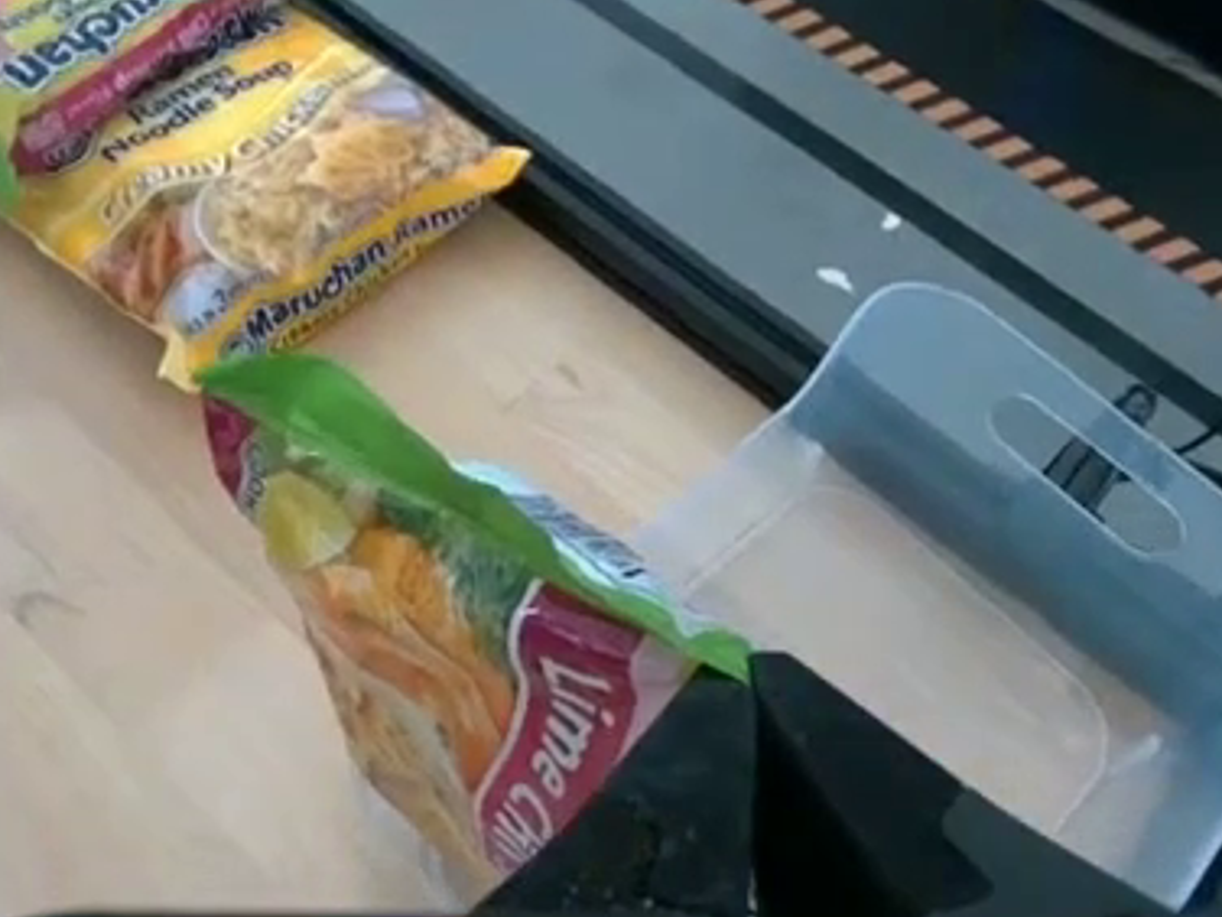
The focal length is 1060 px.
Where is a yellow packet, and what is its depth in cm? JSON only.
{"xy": [281, 170], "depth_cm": 31.7}
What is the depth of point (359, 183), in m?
0.321
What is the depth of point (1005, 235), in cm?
166.5
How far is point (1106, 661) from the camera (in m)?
0.311
